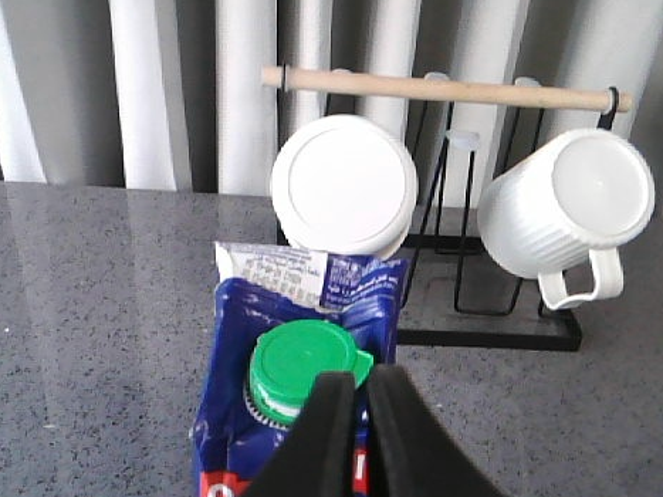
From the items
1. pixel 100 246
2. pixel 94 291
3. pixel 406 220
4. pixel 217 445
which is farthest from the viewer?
pixel 100 246

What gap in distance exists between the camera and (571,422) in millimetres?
440

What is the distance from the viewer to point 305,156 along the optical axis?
0.40 meters

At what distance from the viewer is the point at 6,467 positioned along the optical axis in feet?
1.29

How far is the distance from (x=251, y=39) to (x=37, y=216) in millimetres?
230

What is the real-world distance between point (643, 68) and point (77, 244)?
48.7 cm

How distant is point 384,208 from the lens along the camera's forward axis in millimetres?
391

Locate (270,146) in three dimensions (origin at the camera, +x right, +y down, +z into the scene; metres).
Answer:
(-0.053, -0.089, 0.610)

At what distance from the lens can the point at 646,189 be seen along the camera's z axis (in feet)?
1.32

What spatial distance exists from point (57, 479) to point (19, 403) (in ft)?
0.21

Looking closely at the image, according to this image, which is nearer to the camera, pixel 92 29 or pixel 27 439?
pixel 27 439

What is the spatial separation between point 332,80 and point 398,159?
8.2 cm

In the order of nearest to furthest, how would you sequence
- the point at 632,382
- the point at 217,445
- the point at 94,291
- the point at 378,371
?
the point at 378,371 → the point at 217,445 → the point at 632,382 → the point at 94,291

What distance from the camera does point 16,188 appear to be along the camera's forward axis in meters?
0.63

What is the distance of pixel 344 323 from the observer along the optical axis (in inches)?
8.82

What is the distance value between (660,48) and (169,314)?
18.03 inches

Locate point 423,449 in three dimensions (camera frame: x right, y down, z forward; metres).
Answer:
(0.011, 0.024, 0.084)

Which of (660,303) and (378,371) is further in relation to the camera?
(660,303)

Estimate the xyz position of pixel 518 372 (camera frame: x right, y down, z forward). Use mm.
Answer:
(129, 86, 475)

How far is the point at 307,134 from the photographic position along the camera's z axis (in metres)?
0.40

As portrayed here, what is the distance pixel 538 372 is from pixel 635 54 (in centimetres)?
28.2

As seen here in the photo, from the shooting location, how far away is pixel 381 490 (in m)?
0.09

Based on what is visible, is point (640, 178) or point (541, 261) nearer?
point (640, 178)
